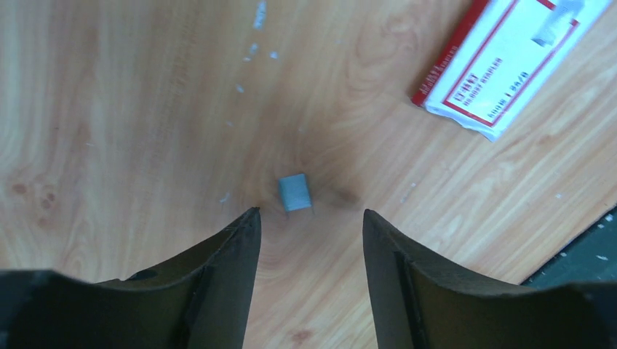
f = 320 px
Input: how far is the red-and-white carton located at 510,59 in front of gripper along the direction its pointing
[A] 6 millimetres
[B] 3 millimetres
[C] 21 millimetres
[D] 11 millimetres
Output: C
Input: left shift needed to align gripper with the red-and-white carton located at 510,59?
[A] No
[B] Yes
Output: A
